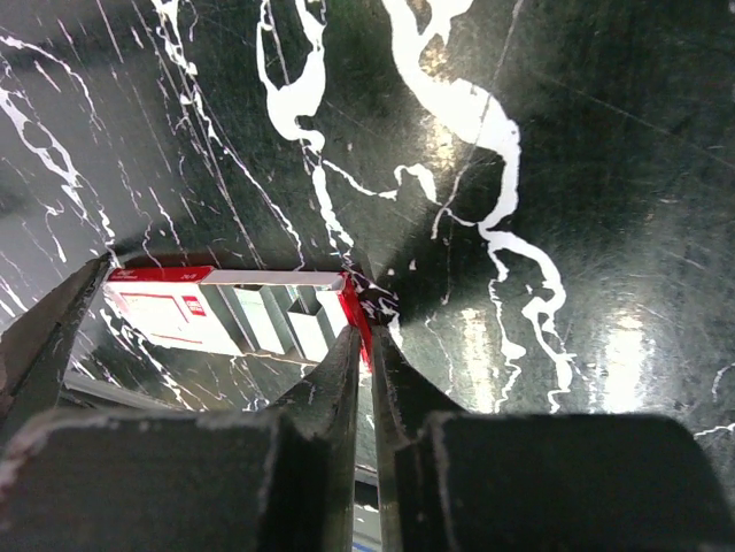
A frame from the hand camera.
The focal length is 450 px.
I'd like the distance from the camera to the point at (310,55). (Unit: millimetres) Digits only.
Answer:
105
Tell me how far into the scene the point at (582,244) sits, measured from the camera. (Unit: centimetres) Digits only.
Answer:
10.4
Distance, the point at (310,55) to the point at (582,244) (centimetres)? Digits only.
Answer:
7.8
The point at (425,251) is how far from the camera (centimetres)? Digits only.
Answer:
12.6
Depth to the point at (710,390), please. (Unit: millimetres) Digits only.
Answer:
113
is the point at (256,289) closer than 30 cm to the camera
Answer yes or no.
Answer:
Yes
